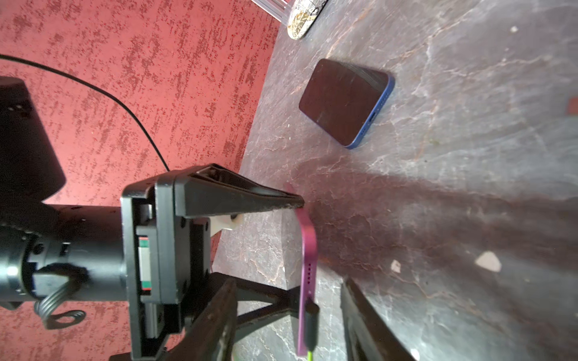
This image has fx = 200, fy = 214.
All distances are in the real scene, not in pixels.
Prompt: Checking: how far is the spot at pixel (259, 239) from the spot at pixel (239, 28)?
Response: 55.0 centimetres

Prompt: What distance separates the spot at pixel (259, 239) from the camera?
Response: 33.0 centimetres

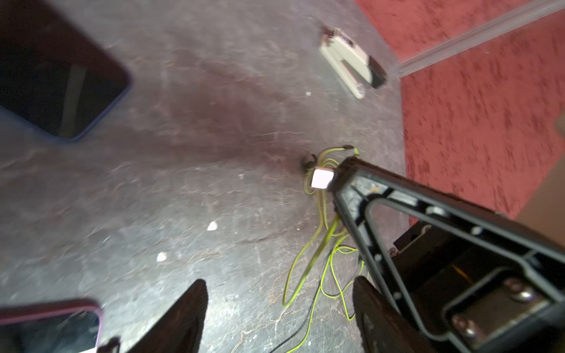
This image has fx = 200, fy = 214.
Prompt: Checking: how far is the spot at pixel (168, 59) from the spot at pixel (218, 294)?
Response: 22.0 centimetres

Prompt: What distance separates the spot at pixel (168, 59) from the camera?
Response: 18.8 centimetres

